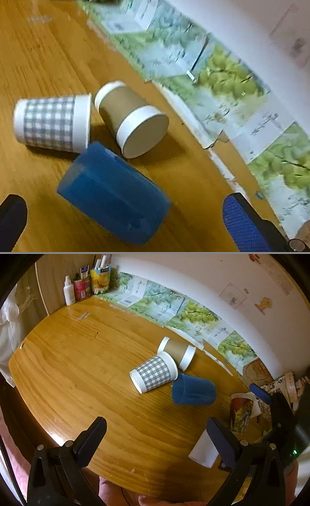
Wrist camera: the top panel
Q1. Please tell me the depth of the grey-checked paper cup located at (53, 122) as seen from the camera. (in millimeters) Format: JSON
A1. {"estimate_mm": 233}

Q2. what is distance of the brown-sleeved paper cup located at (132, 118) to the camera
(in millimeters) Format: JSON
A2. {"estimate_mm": 256}

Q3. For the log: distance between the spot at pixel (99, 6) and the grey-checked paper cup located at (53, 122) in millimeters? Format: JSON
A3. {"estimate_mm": 437}

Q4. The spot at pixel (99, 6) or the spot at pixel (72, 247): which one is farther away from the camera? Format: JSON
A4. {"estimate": "spot at pixel (99, 6)"}

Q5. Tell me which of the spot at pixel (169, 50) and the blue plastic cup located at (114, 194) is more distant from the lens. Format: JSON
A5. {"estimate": "spot at pixel (169, 50)"}

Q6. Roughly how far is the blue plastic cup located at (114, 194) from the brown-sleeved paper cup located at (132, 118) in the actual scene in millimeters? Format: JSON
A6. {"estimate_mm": 87}

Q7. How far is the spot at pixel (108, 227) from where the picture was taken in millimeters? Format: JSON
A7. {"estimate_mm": 209}

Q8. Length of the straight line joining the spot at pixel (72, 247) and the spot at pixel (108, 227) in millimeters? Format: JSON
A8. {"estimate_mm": 46}

